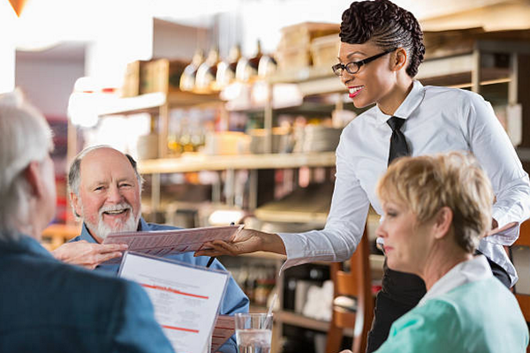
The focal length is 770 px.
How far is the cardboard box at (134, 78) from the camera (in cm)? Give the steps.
Opposite edges: (138, 60), (130, 97)
Physical size ≈ 36.7 cm
Size in the image = sqrt((138 - 130)^2 + (97 - 60)^2) = 38 px
Depth = focal length * physical size / size in the image = 770 * 36.7 / 38 = 743.7 cm
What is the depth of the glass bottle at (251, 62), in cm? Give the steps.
Opposite edges: (257, 39), (246, 81)
Physical size ≈ 35.7 cm
Size in the image = sqrt((257 - 246)^2 + (81 - 39)^2) = 43 px
Depth = focal length * physical size / size in the image = 770 * 35.7 / 43 = 639.3 cm
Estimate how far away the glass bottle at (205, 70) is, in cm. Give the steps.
Opposite edges: (212, 48), (203, 93)
Physical size ≈ 39.3 cm
Size in the image = sqrt((212 - 203)^2 + (93 - 48)^2) = 46 px
Depth = focal length * physical size / size in the image = 770 * 39.3 / 46 = 657.8 cm
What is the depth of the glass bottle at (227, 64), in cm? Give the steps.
Opposite edges: (233, 45), (221, 90)
Physical size ≈ 39.0 cm
Size in the image = sqrt((233 - 221)^2 + (90 - 45)^2) = 47 px
Depth = focal length * physical size / size in the image = 770 * 39.0 / 47 = 638.9 cm
